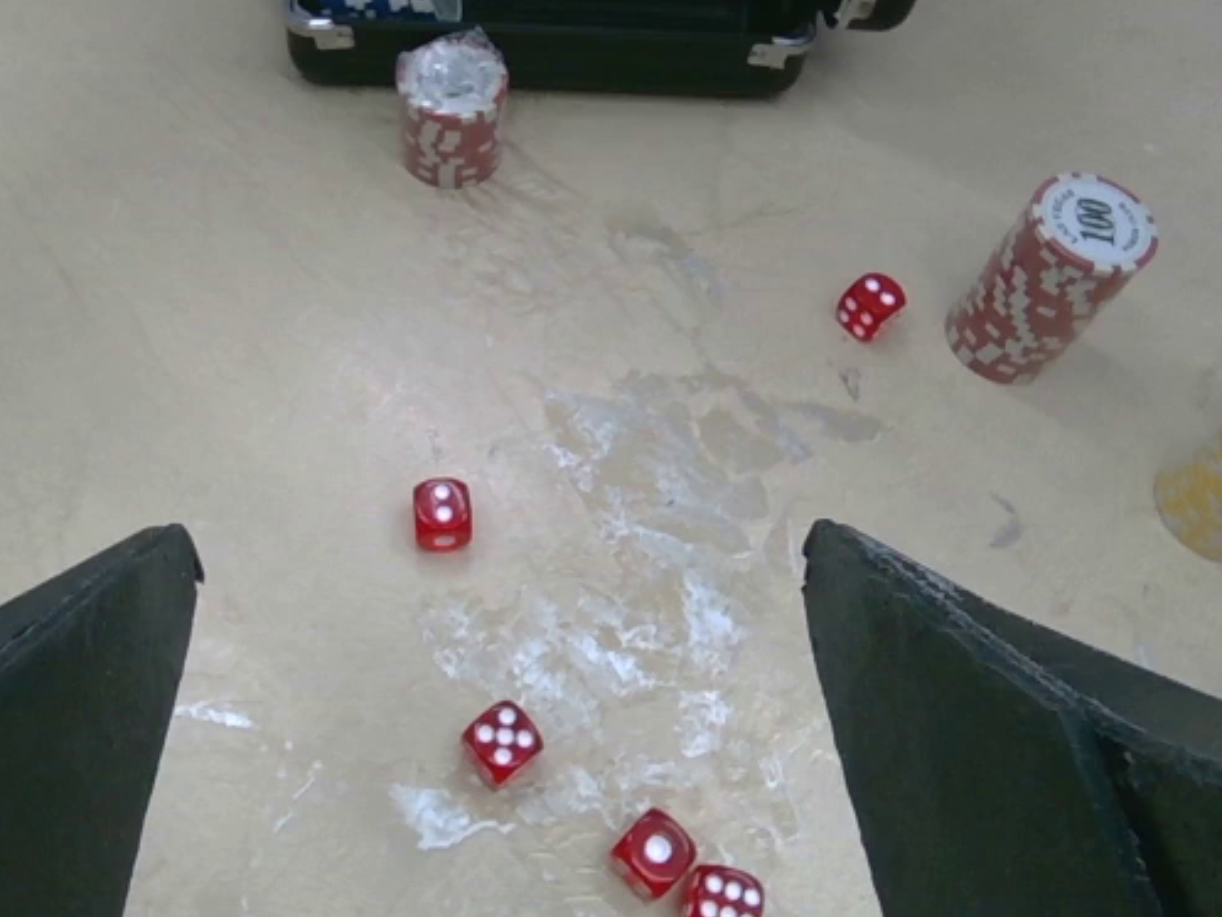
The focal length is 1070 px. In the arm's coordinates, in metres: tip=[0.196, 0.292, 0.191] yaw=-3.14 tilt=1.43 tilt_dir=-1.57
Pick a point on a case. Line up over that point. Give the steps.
Case: at (574, 57)
Spot straight below the gripper: (469, 887)
Gap right in the picture ≈ 0.034 m
Gap up in the picture ≈ 0.296 m
Picture right, in the arm's axes = (cos(yaw), sin(yaw)) = (cos(-3.14), sin(-3.14)) = (-1.000, -0.002)
Picture up, in the arm's axes = (-sin(yaw), cos(yaw)) = (0.002, -1.000)
Move = gap right · picture right + gap up · picture up = 0.034 · (-1.000, -0.002) + 0.296 · (0.002, -1.000) = (-0.033, -0.296) m
Goal = tip + move = (0.196, 0.292) + (-0.033, -0.296) = (0.163, -0.004) m
Length of the move = √((-0.033)² + (-0.296)²) = 0.298 m
Lined up to begin with (within 0.02 m)? 0.298 ≥ 0.02, so no
